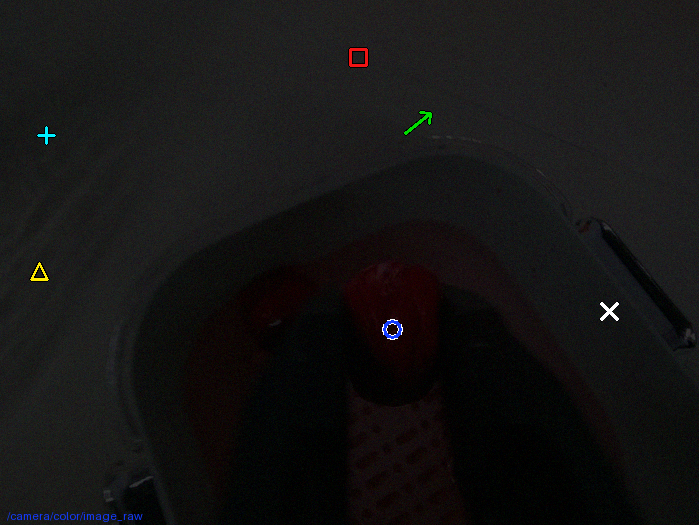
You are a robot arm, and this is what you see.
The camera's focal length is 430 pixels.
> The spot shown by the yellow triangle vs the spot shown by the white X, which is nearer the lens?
The spot shown by the white X
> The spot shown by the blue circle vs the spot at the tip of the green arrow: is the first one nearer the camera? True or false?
True
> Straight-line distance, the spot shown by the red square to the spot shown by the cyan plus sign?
About 179 millimeters
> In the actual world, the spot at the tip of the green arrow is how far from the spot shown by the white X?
About 156 millimeters
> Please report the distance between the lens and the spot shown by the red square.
About 261 millimeters
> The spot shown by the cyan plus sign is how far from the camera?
About 222 millimeters
